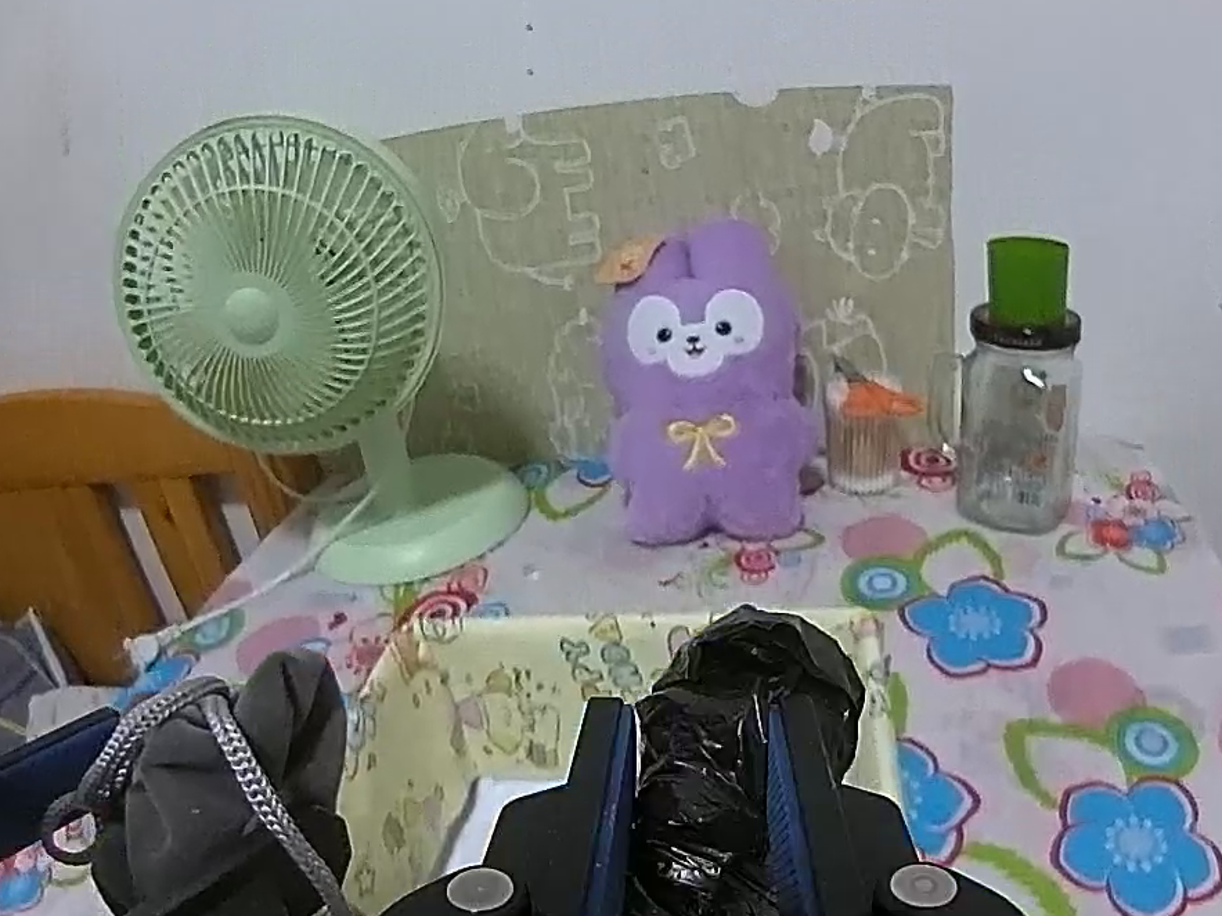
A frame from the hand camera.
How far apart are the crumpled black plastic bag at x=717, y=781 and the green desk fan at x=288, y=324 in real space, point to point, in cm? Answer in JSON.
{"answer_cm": 41.5}
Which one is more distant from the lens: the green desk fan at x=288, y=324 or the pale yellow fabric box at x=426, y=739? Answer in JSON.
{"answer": "green desk fan"}
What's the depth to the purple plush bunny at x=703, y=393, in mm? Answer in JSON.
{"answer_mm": 539}
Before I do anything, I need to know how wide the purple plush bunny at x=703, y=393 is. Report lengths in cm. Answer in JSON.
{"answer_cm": 12.7}
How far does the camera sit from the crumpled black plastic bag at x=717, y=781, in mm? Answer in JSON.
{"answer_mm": 114}
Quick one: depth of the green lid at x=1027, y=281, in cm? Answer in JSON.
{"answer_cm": 46.6}
